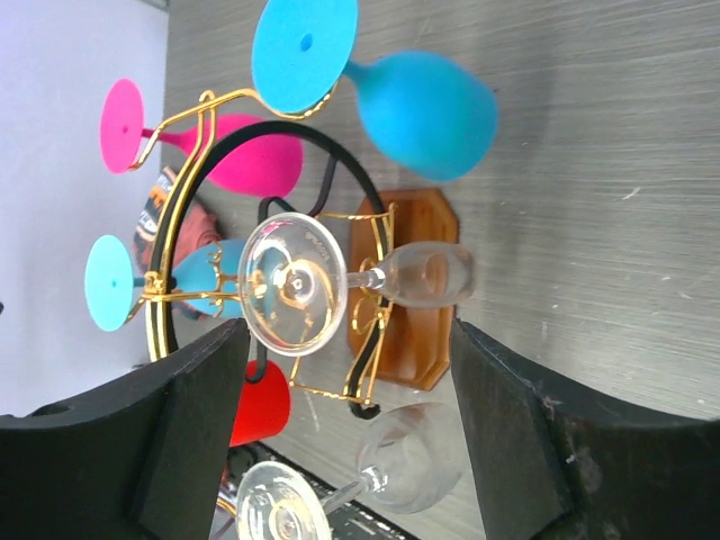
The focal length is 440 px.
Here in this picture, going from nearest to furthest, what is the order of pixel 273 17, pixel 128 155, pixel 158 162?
pixel 273 17 < pixel 128 155 < pixel 158 162

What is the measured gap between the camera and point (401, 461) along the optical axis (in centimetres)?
28.9

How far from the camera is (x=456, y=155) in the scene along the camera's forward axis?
0.31 m

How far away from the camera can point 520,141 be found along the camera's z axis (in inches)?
16.19

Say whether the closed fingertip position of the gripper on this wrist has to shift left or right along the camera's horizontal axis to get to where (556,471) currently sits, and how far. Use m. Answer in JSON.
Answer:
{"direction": "right", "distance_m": 0.035}

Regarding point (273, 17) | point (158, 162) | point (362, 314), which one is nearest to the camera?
point (273, 17)

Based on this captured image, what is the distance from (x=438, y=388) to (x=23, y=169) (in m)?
0.74

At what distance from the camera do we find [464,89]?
295 mm

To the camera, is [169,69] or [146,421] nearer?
[146,421]

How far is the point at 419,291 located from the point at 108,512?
25.6 centimetres

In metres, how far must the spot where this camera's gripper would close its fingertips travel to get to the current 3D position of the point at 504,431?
0.07

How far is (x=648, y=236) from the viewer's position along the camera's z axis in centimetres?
35.0

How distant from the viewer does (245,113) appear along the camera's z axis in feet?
2.17

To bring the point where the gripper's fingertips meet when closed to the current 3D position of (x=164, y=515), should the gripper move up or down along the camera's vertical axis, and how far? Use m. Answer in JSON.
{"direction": "down", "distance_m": 0.029}

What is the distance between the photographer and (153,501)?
0.08 m

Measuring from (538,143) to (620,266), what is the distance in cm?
13.0

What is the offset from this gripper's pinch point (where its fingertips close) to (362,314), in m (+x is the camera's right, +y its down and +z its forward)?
(0.012, 0.028, 0.368)

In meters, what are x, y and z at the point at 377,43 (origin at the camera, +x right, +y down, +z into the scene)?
(0.027, -0.269, 0.509)

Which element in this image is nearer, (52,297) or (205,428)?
(205,428)

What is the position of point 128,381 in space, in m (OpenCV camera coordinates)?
(-0.046, 0.022, 0.090)

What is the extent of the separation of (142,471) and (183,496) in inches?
0.85

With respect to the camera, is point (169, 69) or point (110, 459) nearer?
point (110, 459)

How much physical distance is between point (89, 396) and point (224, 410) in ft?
0.14

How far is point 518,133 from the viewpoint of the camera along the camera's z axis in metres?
0.41

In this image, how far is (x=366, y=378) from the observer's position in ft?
1.72

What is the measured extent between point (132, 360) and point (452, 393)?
2.404ft

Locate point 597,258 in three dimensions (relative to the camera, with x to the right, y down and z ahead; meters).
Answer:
(0.208, -0.014, 0.373)
